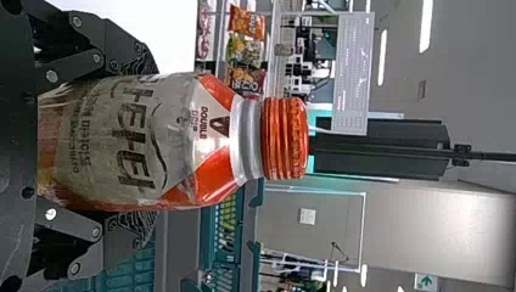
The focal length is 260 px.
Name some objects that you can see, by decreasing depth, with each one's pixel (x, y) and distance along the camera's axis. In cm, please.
1. ceiling light: [424, 32]; 394.5 cm
2. orange snack bag: [241, 21]; 151.4 cm
3. white perforated panel: [355, 29]; 146.2 cm

